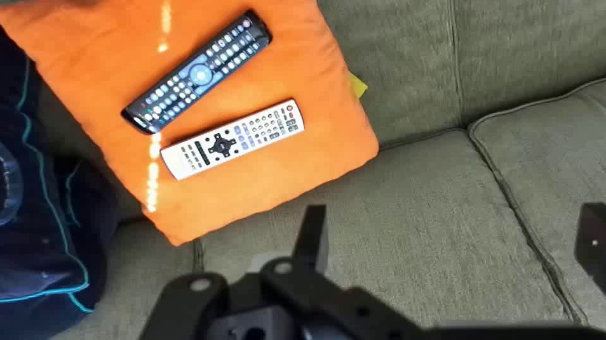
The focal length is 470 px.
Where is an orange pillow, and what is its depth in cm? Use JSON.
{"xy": [314, 151], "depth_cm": 71.3}
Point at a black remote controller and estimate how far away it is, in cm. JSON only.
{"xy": [195, 73], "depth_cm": 58.7}
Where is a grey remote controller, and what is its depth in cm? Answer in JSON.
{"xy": [232, 139], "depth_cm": 64.2}
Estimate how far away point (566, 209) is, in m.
0.792
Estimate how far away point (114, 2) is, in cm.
57.3
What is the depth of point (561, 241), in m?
0.752
